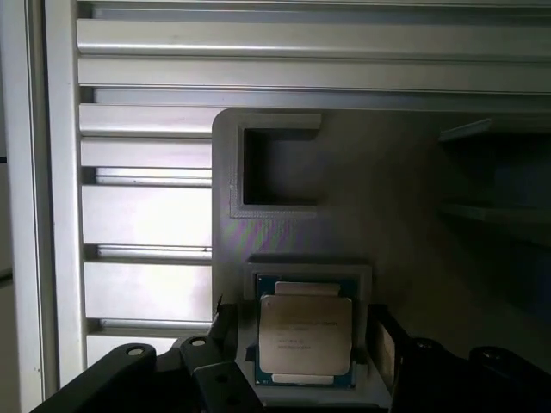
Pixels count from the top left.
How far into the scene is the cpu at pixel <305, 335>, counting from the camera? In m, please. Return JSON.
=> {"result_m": 0.154}
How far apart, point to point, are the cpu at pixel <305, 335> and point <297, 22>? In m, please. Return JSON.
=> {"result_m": 0.147}
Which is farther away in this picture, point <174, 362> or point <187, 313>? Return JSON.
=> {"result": "point <187, 313>"}
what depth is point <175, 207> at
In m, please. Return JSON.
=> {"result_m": 0.171}
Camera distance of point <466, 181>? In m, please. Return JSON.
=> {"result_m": 0.160}
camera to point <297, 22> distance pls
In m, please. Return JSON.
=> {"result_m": 0.161}
